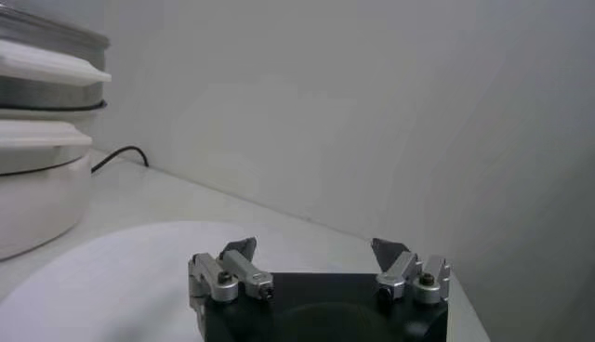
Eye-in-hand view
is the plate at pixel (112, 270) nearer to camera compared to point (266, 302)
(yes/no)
No.

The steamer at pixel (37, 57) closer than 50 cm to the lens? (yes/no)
Yes.

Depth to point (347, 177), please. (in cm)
Approx. 50.4 cm.

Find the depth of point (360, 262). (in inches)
Approx. 17.1 in.

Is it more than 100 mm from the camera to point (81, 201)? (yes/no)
Yes.

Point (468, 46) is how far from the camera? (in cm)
Approx. 42.9 cm.

